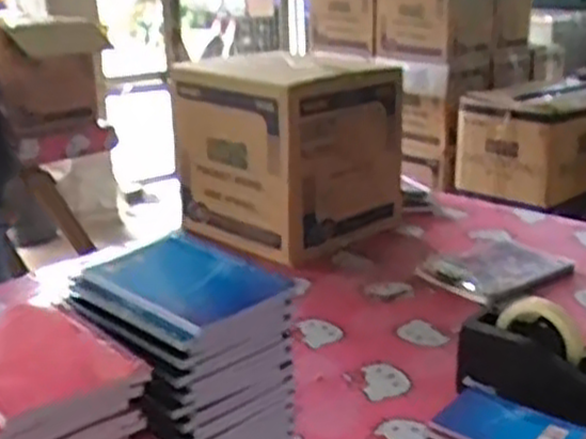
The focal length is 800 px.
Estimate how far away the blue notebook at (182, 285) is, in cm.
53.6
